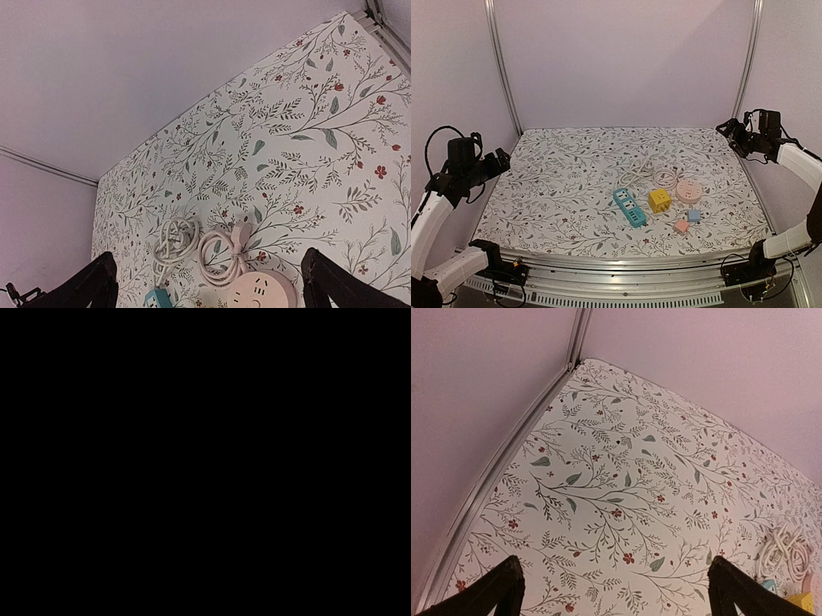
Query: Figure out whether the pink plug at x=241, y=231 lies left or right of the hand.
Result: right
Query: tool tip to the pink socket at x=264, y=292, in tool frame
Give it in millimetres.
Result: right 76 mm; down 186 mm; forward 83 mm
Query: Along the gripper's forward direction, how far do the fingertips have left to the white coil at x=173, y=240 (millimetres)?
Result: roughly 262 mm
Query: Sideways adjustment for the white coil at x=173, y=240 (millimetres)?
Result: left 71 mm
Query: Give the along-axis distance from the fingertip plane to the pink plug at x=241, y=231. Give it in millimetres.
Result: roughly 167 mm
